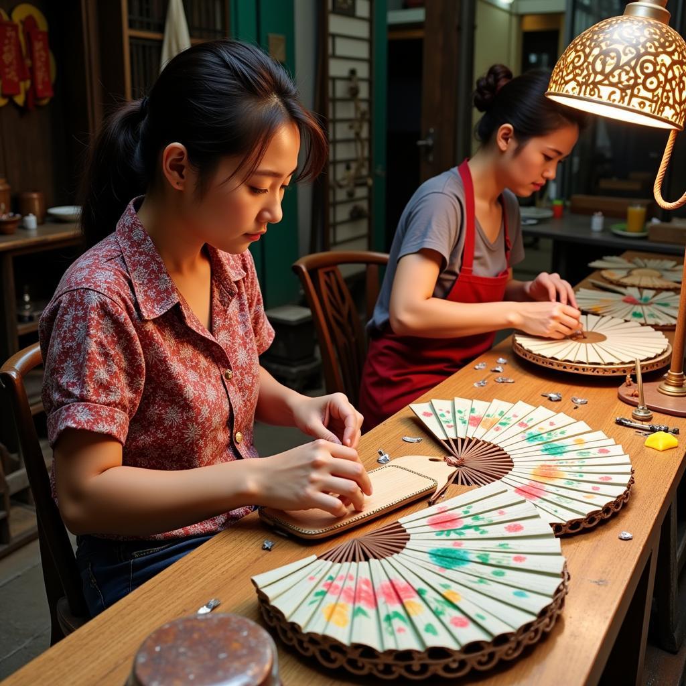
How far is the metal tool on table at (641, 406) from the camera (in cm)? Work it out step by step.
Edges: (639, 360), (635, 420)
Actual size ≈ 11.5 cm
Size in the image = √((639 - 635)² + (420 - 360)²) = 60 px
Focal length ≈ 760 px
Depth = focal length × actual size / size in the image = 760 × 11.5 / 60 = 145.7 cm
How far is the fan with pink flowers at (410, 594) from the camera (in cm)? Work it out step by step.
Edges: (287, 646), (557, 539)
Actual size ≈ 31.8 cm
Size in the image = √((557 - 287)² + (646 - 539)²) = 290 px
Depth = focal length × actual size / size in the image = 760 × 31.8 / 290 = 83.3 cm
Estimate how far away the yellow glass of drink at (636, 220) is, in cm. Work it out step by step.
Edges: (636, 204), (636, 233)
Actual size ≈ 13.7 cm
Size in the image = 233 - 204 = 29 px
Depth = focal length × actual size / size in the image = 760 × 13.7 / 29 = 359.0 cm
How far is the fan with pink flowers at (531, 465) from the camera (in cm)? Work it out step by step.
Edges: (412, 403), (622, 507)
Actual size ≈ 38.1 cm
Size in the image = √((622 - 412)² + (507 - 403)²) = 234 px
Depth = focal length × actual size / size in the image = 760 × 38.1 / 234 = 123.7 cm
